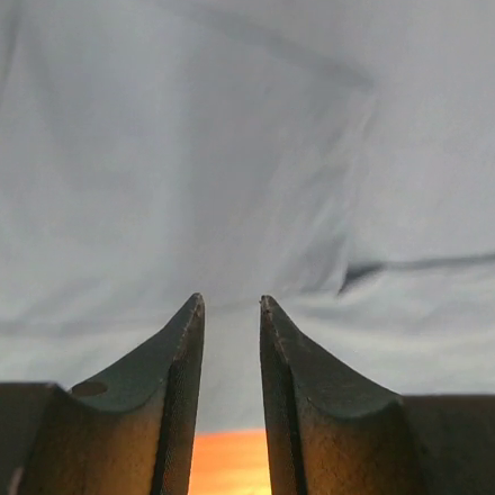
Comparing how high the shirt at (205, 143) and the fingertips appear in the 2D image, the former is higher.
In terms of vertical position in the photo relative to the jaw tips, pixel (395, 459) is further down.
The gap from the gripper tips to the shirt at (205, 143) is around 4.9 inches.
